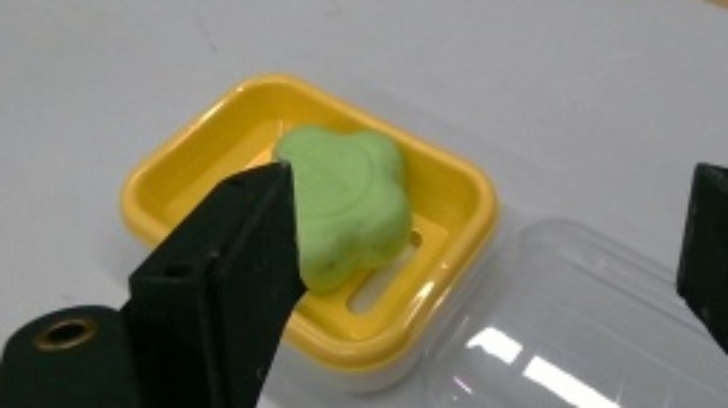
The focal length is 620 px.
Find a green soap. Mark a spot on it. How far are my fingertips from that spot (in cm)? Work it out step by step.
Where the fingertips would meet: at (484, 218), depth ≈ 11.2 cm
Green soap: at (349, 195), depth ≈ 21.9 cm
Forward = object depth − fingertip depth = 21.9 − 11.2 = 10.7 cm
Right of the fingertips ≈ -3.9 cm
Down from the fingertips ≈ -0.2 cm
Total distance = √(forward² + right² + down²) = √(10.7² + (-3.9)² + (-0.2)²) = 11.4 cm
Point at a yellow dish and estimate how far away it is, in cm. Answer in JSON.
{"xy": [221, 146], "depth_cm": 26.7}
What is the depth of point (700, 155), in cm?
28.9
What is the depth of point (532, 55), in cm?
33.4
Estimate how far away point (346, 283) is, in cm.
23.7
